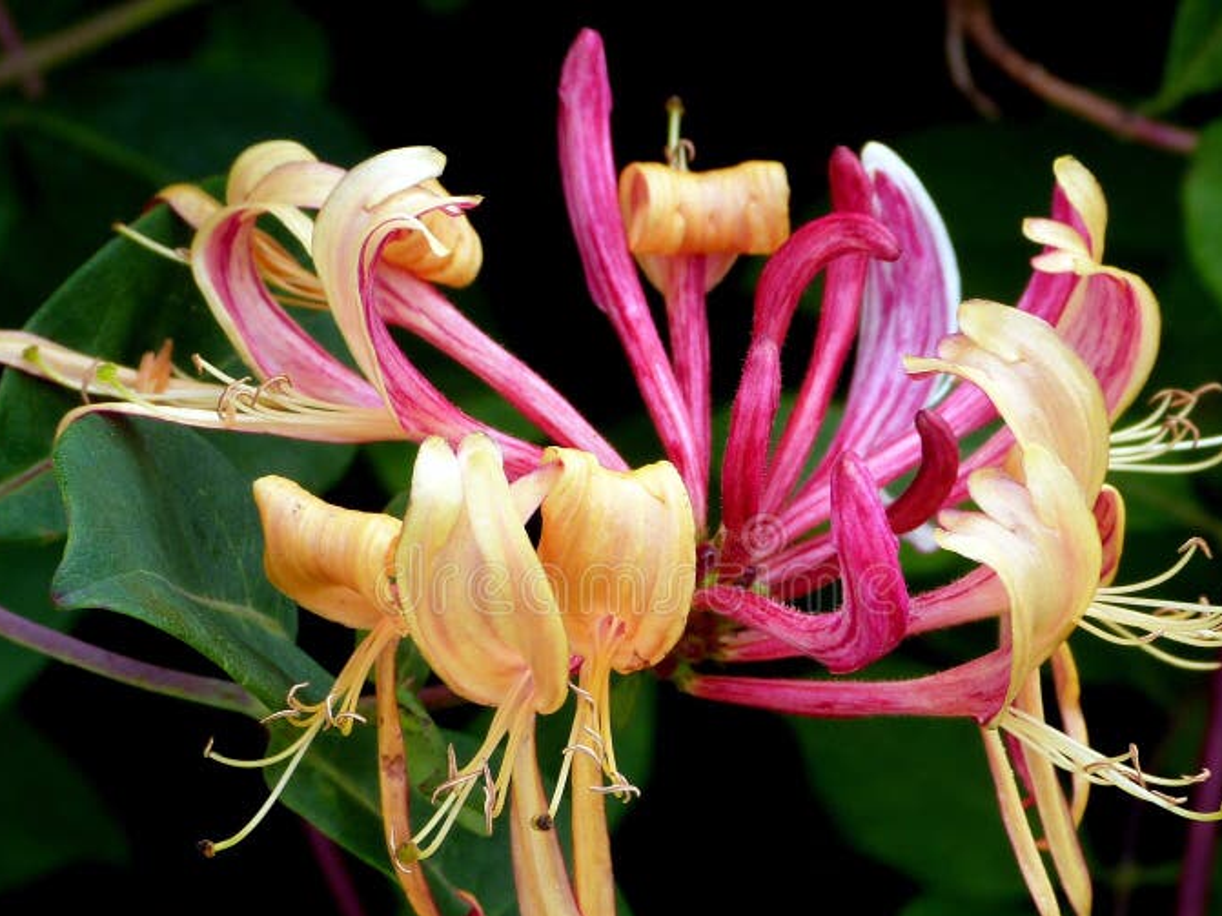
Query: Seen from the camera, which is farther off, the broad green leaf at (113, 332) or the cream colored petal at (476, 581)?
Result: The more distant is the broad green leaf.
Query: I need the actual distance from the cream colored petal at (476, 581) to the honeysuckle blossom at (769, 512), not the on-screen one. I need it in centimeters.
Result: Estimated: 2.5 cm.
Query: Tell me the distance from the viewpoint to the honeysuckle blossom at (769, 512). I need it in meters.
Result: The honeysuckle blossom at (769, 512) sits about 0.135 m away.
